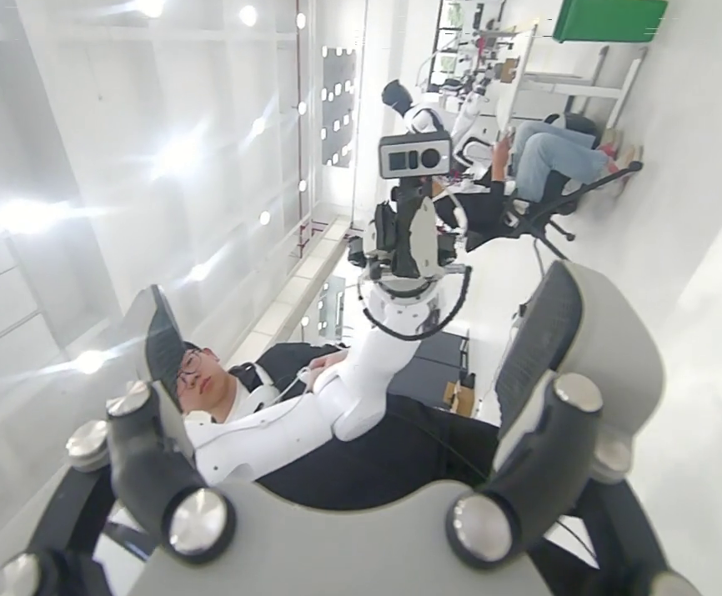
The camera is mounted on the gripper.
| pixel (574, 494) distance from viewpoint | 70 millimeters |
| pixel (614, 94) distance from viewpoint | 2094 millimeters |
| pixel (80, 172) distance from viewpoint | 3038 millimeters |
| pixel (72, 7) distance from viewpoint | 2704 millimeters |
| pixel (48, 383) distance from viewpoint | 3432 millimeters |
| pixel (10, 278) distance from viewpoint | 2937 millimeters |
